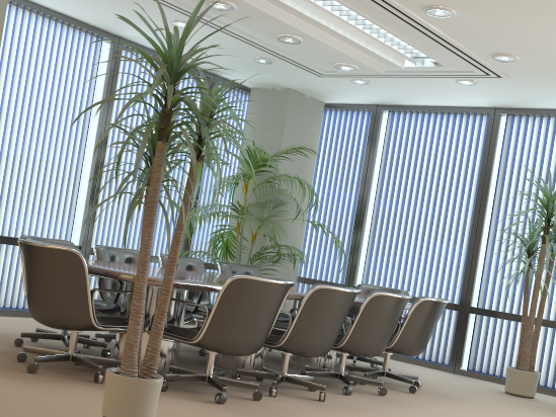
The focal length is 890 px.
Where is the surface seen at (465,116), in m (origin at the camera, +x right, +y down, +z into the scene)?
(2.17, -1.06, 10.63)

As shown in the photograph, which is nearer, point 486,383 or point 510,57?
point 510,57

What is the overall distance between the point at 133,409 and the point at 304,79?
23.1ft

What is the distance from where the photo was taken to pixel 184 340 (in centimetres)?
582

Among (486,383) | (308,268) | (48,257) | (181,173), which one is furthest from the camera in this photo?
(308,268)

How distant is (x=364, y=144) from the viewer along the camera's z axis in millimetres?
11421

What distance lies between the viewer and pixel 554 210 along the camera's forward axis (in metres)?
8.74

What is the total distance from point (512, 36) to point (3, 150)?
4.73m

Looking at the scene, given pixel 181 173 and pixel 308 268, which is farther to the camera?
pixel 308 268

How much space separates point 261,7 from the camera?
22.8 ft

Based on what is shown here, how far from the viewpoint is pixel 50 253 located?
221 inches

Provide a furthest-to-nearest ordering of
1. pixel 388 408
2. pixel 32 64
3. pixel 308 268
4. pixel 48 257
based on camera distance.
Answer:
pixel 308 268, pixel 32 64, pixel 388 408, pixel 48 257

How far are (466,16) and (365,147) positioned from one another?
4.46 m

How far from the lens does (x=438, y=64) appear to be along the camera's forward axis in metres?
8.72

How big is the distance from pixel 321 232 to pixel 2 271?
4.42 metres

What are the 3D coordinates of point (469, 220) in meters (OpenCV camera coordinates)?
(2.19, 0.14, 10.43)

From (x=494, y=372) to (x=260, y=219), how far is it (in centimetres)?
312

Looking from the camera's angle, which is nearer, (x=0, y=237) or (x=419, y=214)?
(x=0, y=237)

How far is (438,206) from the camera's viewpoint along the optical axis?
10.7m

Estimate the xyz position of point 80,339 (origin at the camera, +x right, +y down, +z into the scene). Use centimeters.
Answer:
(-156, 104, 694)

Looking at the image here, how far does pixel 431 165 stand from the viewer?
10.8 metres

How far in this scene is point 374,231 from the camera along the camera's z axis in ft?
36.6

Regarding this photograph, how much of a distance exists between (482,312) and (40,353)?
18.6 ft
